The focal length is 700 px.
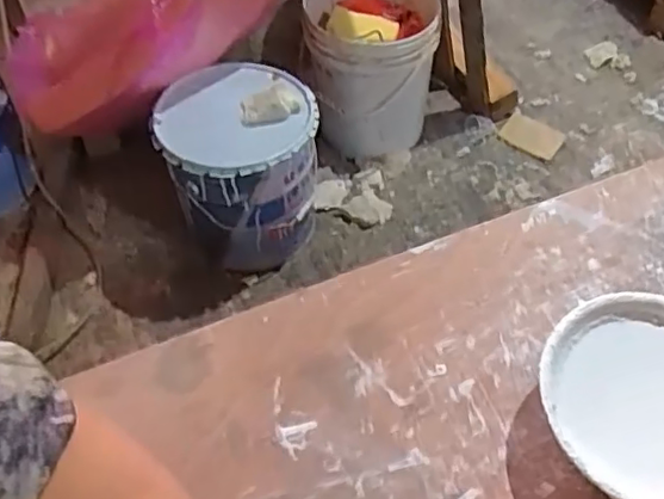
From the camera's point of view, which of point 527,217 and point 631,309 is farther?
point 527,217

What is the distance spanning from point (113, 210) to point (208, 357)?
3.723 feet

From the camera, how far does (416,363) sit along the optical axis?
59.5 cm

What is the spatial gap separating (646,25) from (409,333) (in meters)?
1.68

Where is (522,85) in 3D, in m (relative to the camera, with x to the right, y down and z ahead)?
(0.515, -0.441, 1.802)

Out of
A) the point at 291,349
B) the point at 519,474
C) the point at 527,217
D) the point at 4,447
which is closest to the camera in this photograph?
the point at 4,447

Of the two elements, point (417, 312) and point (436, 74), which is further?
point (436, 74)

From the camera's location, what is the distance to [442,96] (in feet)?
5.97

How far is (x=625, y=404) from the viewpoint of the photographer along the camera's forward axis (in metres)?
0.52

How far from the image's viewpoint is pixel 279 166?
50.46 inches

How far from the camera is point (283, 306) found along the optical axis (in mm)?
640

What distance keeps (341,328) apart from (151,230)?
1.10 meters

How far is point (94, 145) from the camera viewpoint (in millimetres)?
1590

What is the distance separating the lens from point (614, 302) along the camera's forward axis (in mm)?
558

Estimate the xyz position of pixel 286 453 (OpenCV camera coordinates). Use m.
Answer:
(-0.032, 0.156, 0.556)

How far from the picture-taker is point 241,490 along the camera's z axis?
541 mm

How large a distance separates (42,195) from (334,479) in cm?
129.7

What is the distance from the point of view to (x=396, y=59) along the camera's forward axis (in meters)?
1.43

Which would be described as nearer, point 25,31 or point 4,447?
point 4,447

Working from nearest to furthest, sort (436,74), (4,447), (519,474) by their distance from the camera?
(4,447) < (519,474) < (436,74)

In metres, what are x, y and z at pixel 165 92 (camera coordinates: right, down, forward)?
(-0.316, -0.304, 1.368)

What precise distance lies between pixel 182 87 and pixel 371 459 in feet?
3.29

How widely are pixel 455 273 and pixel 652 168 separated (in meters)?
0.26
